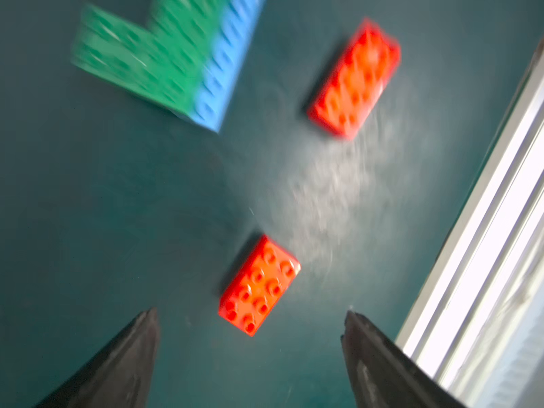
To grab the red lego brick seen at column 270, row 269, do I steer left or right? Reply in plain English. -> Aligning the TCP with the red lego brick seen at column 270, row 269 requires a shift to the right.
What forward advance puts the fingertips level with the red lego brick seen at column 270, row 269? Reply in plain English. -> Depth-wise, along the approach, the red lego brick seen at column 270, row 269 lies in front of the fingers by 0.066 m.
